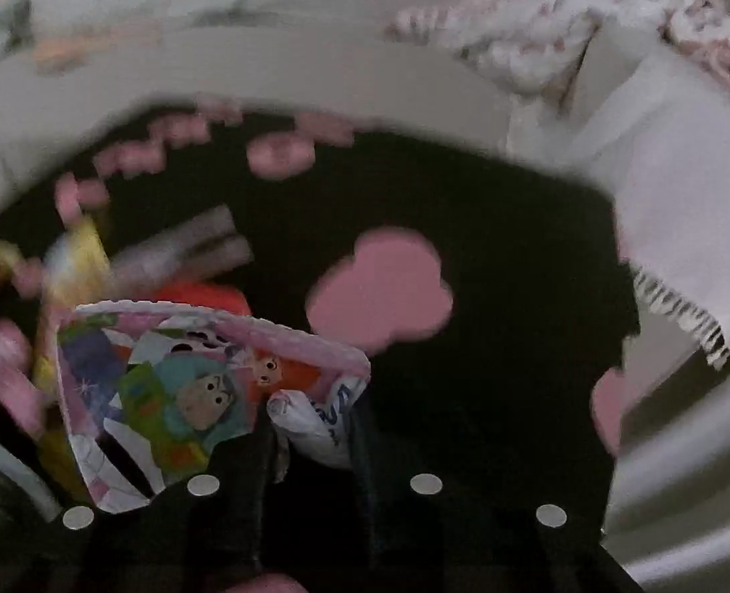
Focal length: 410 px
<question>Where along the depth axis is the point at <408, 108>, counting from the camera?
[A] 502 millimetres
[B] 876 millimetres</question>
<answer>A</answer>
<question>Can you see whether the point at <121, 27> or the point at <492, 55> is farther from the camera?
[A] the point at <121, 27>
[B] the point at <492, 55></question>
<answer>A</answer>
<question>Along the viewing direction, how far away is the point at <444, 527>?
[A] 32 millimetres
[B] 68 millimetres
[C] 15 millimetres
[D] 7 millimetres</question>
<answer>B</answer>
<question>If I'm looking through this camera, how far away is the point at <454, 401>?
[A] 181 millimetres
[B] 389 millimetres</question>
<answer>A</answer>
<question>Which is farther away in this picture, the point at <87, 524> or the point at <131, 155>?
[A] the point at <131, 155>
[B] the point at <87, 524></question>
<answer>A</answer>
